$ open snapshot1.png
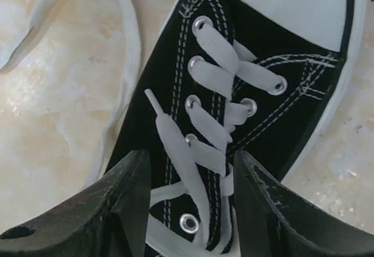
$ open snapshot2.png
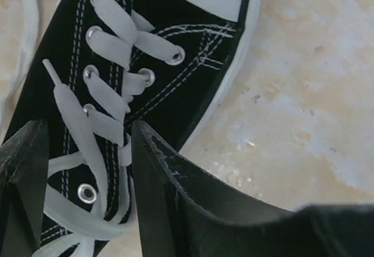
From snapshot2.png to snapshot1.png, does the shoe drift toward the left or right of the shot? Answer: right
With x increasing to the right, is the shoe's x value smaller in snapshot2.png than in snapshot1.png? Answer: yes
